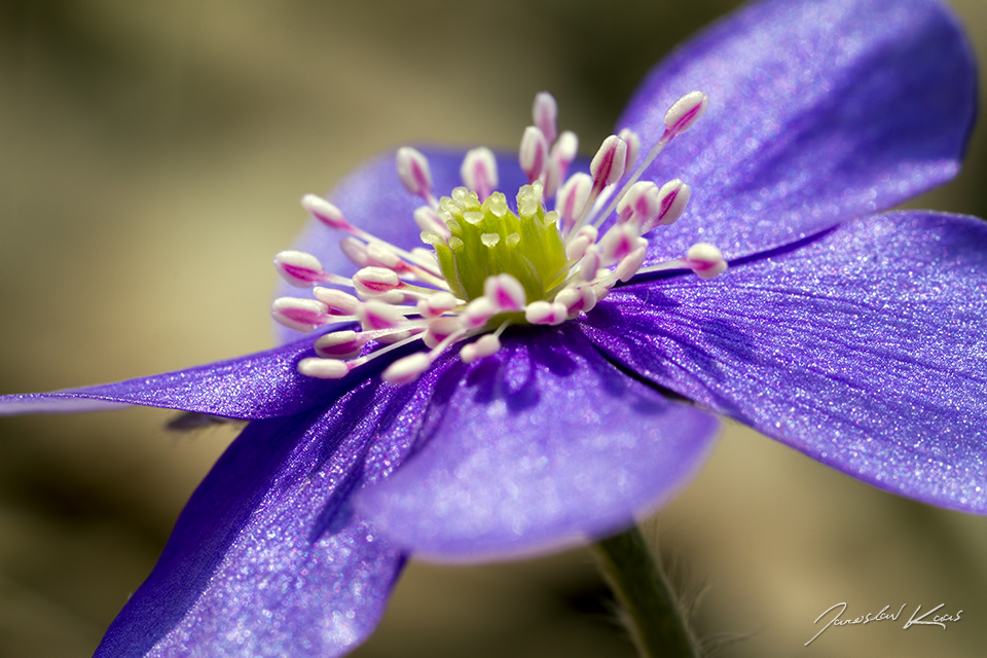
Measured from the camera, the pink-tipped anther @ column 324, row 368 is 32 mm away.
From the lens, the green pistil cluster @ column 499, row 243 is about 34 mm away.
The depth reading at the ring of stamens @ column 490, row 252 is 34 mm.
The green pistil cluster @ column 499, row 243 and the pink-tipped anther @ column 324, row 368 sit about 6 mm from each other.
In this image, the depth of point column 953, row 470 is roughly 29 mm.
